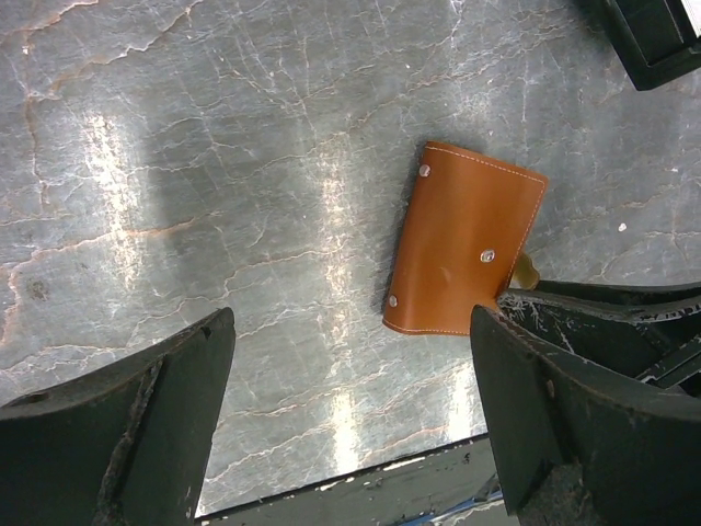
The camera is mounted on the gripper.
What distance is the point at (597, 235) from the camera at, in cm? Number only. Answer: 29.8
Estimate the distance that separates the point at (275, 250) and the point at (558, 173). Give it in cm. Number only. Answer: 18.2
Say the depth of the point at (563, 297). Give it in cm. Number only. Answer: 23.1
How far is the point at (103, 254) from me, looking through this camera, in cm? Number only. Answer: 19.7
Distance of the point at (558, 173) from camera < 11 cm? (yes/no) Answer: no
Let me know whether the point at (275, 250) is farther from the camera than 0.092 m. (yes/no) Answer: yes
